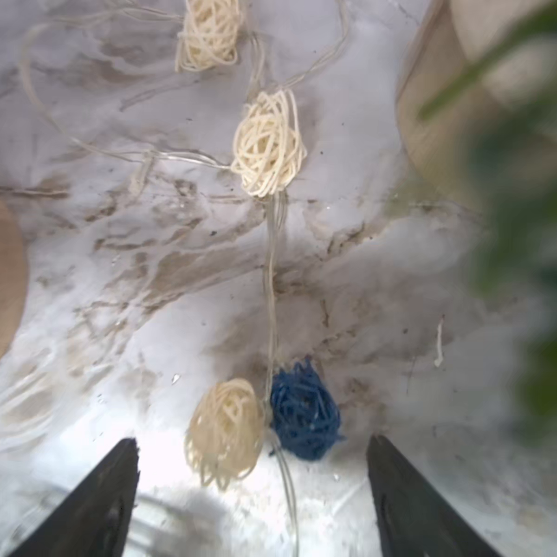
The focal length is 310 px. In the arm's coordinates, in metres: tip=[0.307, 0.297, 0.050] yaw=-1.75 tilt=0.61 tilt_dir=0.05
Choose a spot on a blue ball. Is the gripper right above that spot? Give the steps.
Blue ball: pixel (303, 415)
Spot straight below the gripper: (263, 432)
Error right in the picture: about 0.014 m
Error up in the picture: about 0.006 m
Picture right, in the arm's axes = (cos(yaw), sin(yaw)) = (cos(-1.75), sin(-1.75)) = (-0.178, -0.984)
Picture up, in the arm's axes = (-sin(yaw), cos(yaw)) = (0.984, -0.178)
Move = error right * picture right + error up * picture up = 0.014 * (-0.178, -0.984) + 0.006 * (0.984, -0.178) = (0.003, -0.015) m
Target = tip + move = (0.307, 0.297) + (0.003, -0.015) = (0.310, 0.282) m
Length of the move = sqrt(0.003^2 + (-0.015)^2) = 0.015 m
Lined up (within 0.02 m)? 0.015 < 0.02, so yes
